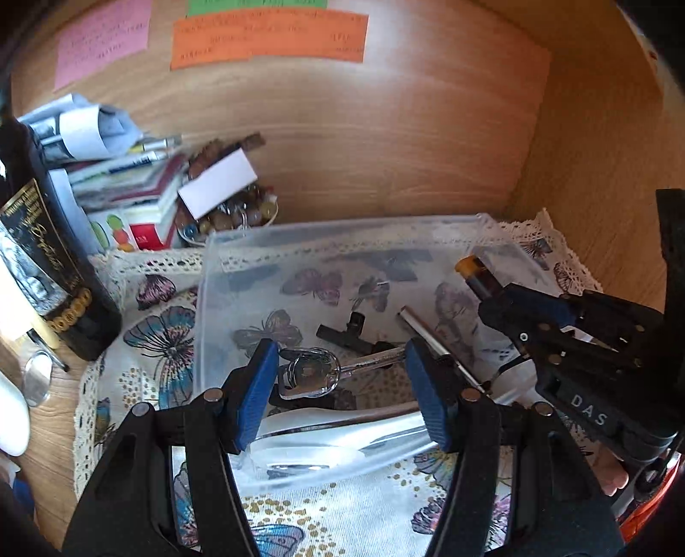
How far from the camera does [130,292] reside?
19.1 cm

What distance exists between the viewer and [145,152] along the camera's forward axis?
0.494ft

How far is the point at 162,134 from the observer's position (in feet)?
0.687

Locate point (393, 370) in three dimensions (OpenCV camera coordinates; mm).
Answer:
(38, 70, 186)

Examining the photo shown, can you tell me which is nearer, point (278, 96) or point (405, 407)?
point (405, 407)

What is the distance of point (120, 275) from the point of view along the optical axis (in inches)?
7.09

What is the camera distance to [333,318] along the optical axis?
8.50 inches

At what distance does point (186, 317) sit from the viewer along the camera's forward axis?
189mm

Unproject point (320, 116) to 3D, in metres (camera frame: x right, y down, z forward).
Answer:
(-0.026, -0.179, 0.254)

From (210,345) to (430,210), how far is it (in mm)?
361

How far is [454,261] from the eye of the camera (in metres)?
0.291

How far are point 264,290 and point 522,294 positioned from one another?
20.6 centimetres

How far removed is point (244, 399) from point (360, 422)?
0.075 metres

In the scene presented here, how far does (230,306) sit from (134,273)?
10.5 centimetres

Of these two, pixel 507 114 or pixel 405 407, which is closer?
pixel 405 407

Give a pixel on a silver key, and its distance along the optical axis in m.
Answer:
(306, 373), 0.111 m

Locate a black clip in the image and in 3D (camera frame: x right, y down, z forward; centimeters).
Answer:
(347, 332), at (0.3, 4.1, 19.0)

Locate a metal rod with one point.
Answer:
(433, 343)

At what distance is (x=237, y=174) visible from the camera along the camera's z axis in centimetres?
20.9

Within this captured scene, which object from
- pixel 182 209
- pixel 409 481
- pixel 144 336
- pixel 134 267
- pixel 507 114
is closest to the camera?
pixel 409 481

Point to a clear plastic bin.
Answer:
(343, 225)
